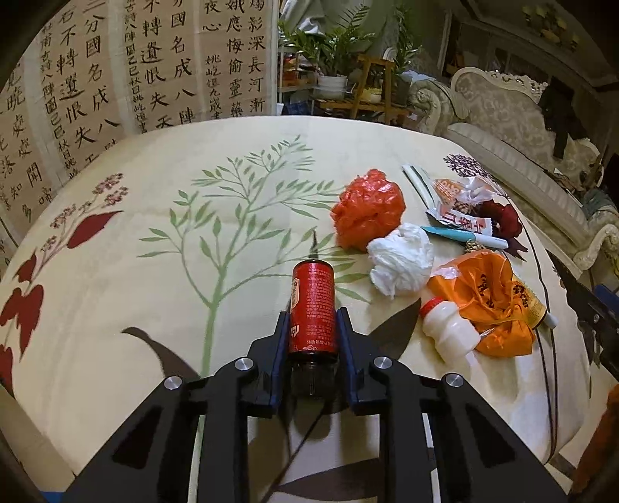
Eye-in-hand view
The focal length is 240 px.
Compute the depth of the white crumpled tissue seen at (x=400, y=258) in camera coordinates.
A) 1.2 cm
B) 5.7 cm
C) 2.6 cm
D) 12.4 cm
D
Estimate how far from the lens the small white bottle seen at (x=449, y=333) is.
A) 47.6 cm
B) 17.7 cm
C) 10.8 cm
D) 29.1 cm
C
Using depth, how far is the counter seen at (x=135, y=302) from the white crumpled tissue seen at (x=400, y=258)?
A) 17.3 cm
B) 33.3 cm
A
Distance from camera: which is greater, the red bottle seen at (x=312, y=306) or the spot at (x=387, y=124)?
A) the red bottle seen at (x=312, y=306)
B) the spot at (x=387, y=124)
B
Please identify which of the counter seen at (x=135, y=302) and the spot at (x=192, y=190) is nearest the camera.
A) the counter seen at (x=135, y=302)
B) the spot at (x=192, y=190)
A
